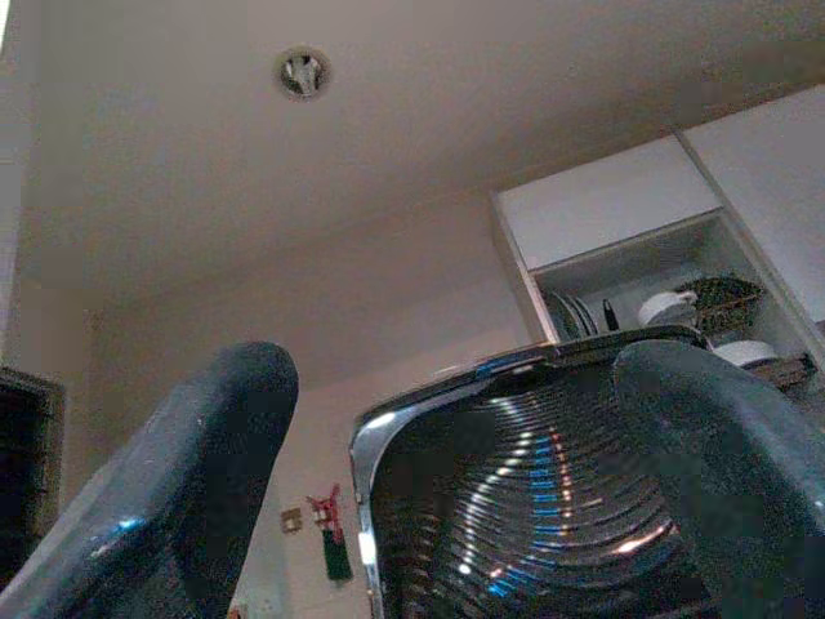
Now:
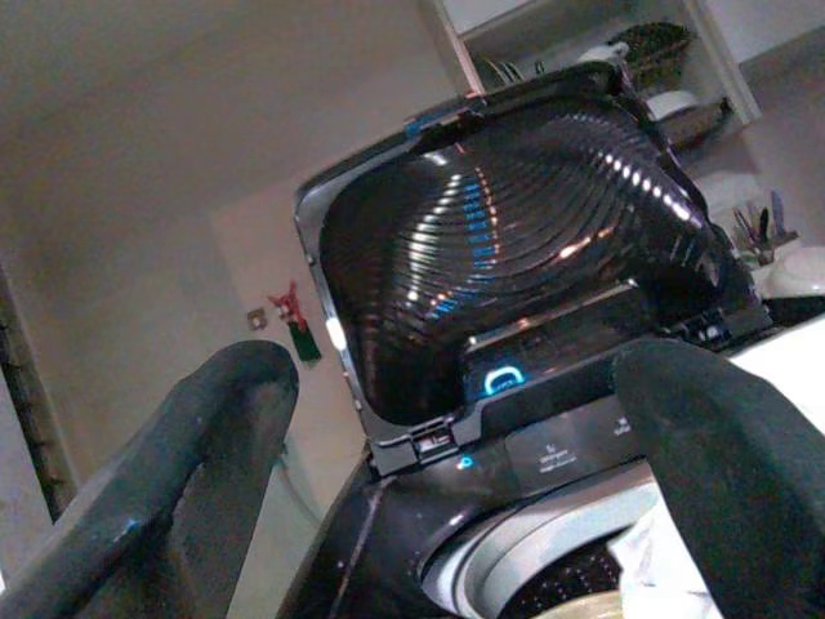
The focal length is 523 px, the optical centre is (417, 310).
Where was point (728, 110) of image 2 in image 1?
[811, 366]
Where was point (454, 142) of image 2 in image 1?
[525, 391]
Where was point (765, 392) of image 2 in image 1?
on the gripper
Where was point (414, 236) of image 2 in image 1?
[473, 497]
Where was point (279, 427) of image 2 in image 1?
on the gripper
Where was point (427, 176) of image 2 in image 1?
[494, 428]
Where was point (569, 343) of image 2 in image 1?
out of view
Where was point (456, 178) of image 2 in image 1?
[527, 436]
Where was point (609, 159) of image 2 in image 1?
hidden
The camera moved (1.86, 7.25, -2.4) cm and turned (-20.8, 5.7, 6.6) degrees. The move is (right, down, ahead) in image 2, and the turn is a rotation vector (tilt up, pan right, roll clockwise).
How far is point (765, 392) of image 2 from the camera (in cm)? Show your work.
In image 1: it moves with the camera, so can't triangulate
Depth ≈ 7.2 cm
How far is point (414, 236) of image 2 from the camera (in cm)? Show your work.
In image 1: (473, 497)
Lens distortion: small
With the camera's turn undone = (473, 497) rotated by (20.8, -5.7, -6.6) degrees = (428, 295)
Parallax in y = 295 - 236 = 59 px
Pixels from centre = 295 - 310 = -15 px
Depth = (focal length * move down - pixels from centre * move ahead) / parallax = (523 * 7.25 - (-15) * (-2.4)) / 59 = (3791.75 - 36) / 59 = 3755.75 / 59 = 63.7 cm
